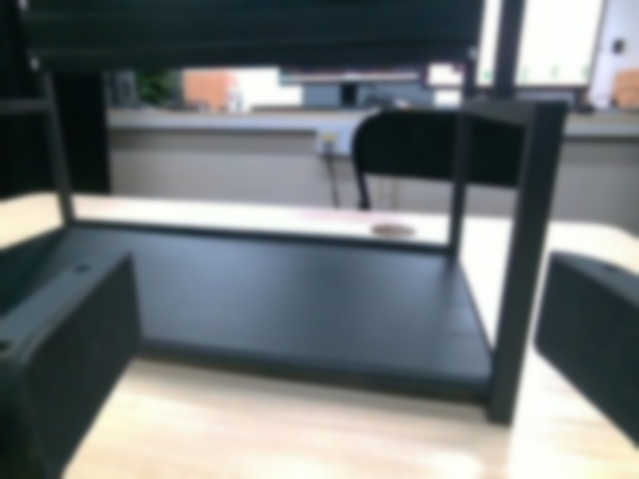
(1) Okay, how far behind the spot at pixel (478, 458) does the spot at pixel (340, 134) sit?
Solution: The distance from the camera to the spot at pixel (340, 134) minus the distance to the spot at pixel (478, 458) comes out to 54.1 inches.
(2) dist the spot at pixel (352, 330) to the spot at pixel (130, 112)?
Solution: Between the spot at pixel (352, 330) and the spot at pixel (130, 112), the distance is 66.3 inches.
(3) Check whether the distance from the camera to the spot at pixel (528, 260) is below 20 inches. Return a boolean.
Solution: True
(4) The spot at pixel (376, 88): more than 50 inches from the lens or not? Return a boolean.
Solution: True
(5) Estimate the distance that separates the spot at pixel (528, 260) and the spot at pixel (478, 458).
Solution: Between the spot at pixel (528, 260) and the spot at pixel (478, 458), the distance is 4.1 inches.
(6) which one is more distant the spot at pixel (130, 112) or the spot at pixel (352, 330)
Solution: Between the spot at pixel (130, 112) and the spot at pixel (352, 330), the one lying at greater depth is the spot at pixel (130, 112).
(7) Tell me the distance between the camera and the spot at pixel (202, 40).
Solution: Along the camera's viewing axis, the spot at pixel (202, 40) is 13.0 inches out.
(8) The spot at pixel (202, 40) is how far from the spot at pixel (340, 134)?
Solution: From the spot at pixel (340, 134) to the spot at pixel (202, 40) it is 51.2 inches.
